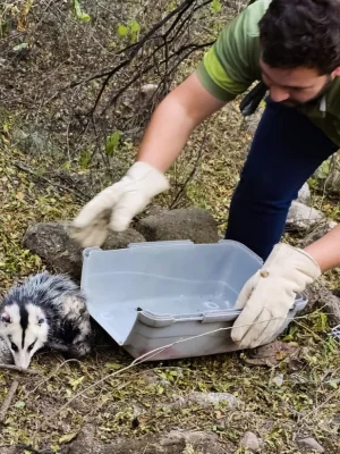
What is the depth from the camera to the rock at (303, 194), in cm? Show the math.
Opposite edges: (307, 182), (299, 202)
True span across the line of sight ≈ 12.9 cm
Span in pixels = √((307 − 299)² + (202 − 182)²) = 22 px
Focal length ≈ 760 px
Distance = focal length × true span ÷ span in pixels = 760 × 12.9 ÷ 22 = 445.6 cm
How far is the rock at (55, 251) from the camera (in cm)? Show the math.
Opposite edges: (22, 245), (78, 245)
True span across the line of sight ≈ 23.0 cm
Span in pixels = 78 − 22 = 56 px
Distance = focal length × true span ÷ span in pixels = 760 × 23.0 ÷ 56 = 312.1 cm
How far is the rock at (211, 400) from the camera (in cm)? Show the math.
Opposite edges: (188, 398), (240, 401)
True span across the line of sight ≈ 17.2 cm
Span in pixels = √((240 − 188)² + (401 − 398)²) = 52 px
Distance = focal length × true span ÷ span in pixels = 760 × 17.2 ÷ 52 = 251.4 cm
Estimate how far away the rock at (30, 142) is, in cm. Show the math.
Opposite edges: (14, 140), (51, 142)
True span across the line of sight ≈ 19.4 cm
Span in pixels = √((51 − 14)² + (142 − 140)²) = 37 px
Distance = focal length × true span ÷ span in pixels = 760 × 19.4 ÷ 37 = 398.5 cm
